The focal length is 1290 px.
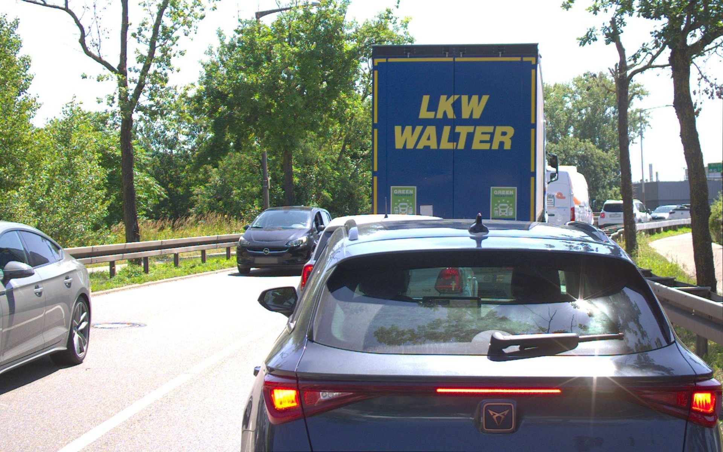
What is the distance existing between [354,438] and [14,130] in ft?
87.3

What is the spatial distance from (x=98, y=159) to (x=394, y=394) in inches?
1378

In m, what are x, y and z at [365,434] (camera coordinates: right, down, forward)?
(0.02, 0.65, 3.94)

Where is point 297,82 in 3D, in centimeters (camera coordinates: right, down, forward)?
(-184, -411, 3838)

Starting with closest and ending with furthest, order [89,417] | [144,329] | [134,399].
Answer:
[89,417] → [134,399] → [144,329]

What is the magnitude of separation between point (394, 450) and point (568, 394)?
0.56m

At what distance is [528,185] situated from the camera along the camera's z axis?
19.7 metres

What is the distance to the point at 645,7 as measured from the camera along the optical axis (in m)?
16.4

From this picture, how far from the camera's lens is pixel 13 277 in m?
10.6

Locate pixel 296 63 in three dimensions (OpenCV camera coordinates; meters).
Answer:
(-1.87, -4.66, 38.40)

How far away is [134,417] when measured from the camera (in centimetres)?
928

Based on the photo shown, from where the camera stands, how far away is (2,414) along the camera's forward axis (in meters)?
9.43

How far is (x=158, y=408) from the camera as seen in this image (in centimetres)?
983

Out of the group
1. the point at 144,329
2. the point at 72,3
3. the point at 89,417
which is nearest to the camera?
the point at 89,417

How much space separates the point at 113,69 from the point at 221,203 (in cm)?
2780

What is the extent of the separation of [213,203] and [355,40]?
54.5 feet

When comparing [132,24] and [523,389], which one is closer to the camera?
[523,389]

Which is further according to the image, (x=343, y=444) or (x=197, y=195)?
(x=197, y=195)

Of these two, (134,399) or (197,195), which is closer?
(134,399)

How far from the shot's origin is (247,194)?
2091 inches

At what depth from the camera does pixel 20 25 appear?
30439 mm

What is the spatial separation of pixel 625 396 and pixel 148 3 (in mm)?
25019

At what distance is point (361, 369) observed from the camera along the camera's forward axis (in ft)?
13.1
